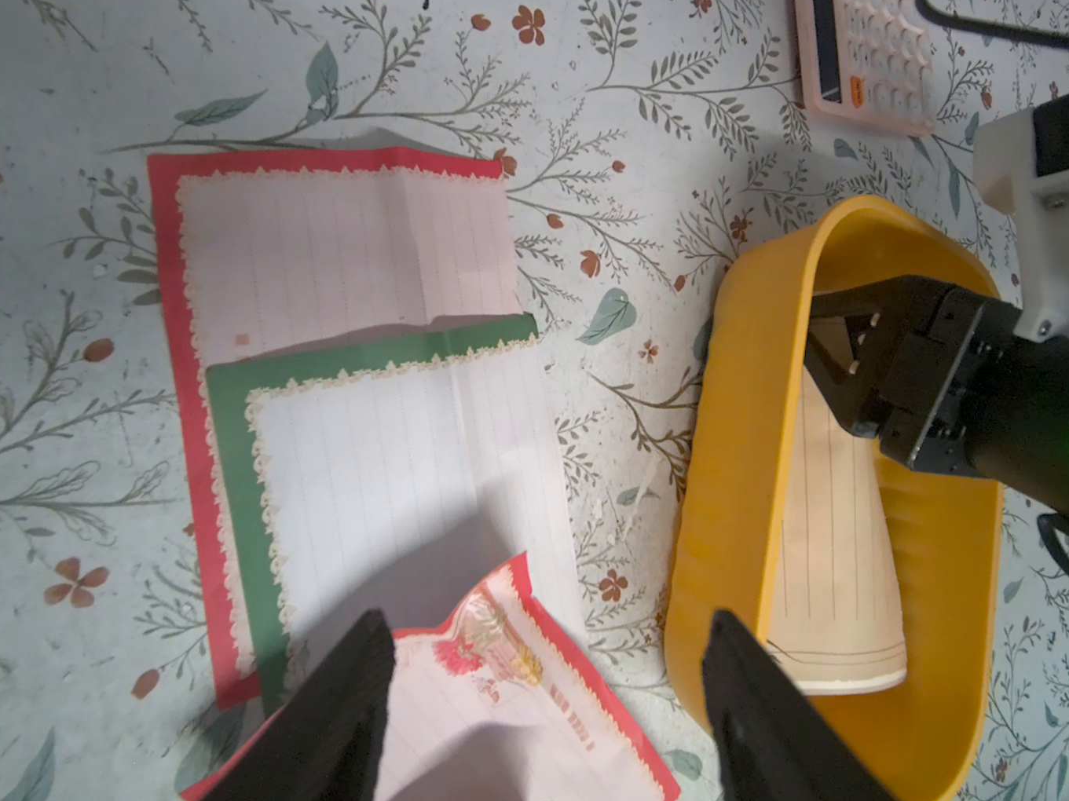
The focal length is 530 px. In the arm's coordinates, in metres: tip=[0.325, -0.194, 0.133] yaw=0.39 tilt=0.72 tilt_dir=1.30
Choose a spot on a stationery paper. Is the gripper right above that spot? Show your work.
Stationery paper: at (395, 454)
Going straight down, the gripper lands at: (402, 509)
Error right in the picture ~ -0.003 m
Error up in the picture ~ 0.020 m
Picture right, in the arm's axes = (cos(yaw), sin(yaw)) = (cos(0.39), sin(0.39)) = (0.925, 0.380)
Picture up, in the arm's axes = (-sin(yaw), cos(yaw)) = (-0.380, 0.925)
Move = error right * picture right + error up * picture up = -0.003 * (0.925, 0.380) + 0.020 * (-0.380, 0.925) = (-0.010, 0.017) m
Goal = tip + move = (0.325, -0.194) + (-0.010, 0.017) = (0.315, -0.177) m
Length of the move = sqrt((-0.010)**2 + 0.017**2) = 0.01972 m
Lined up (within 0.02 m)? 0.01972 < 0.02, so yes
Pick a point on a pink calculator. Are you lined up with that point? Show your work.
Pink calculator: at (861, 53)
Going straight down, the gripper lands at: (402, 509)
Error right in the picture ~ 0.255 m
Error up in the picture ~ 0.221 m
Picture right, in the arm's axes = (cos(yaw), sin(yaw)) = (cos(0.39), sin(0.39)) = (0.925, 0.380)
Picture up, in the arm's axes = (-sin(yaw), cos(yaw)) = (-0.380, 0.925)
Move = error right * picture right + error up * picture up = 0.255 * (0.925, 0.380) + 0.221 * (-0.380, 0.925) = (0.152, 0.301) m
Goal = tip + move = (0.325, -0.194) + (0.152, 0.301) = (0.477, 0.107) m
Length of the move = sqrt(0.152**2 + 0.301**2) = 0.337 m
Lined up (within 0.02 m)? 0.337 >= 0.02, so no
